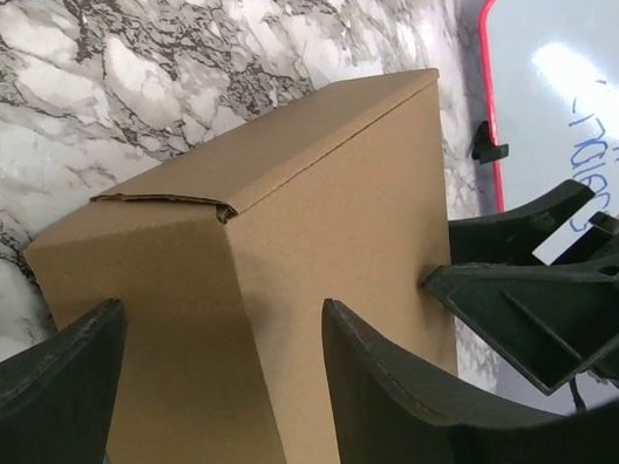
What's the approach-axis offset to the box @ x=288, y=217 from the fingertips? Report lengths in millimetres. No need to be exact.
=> 24
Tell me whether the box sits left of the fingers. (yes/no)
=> No.
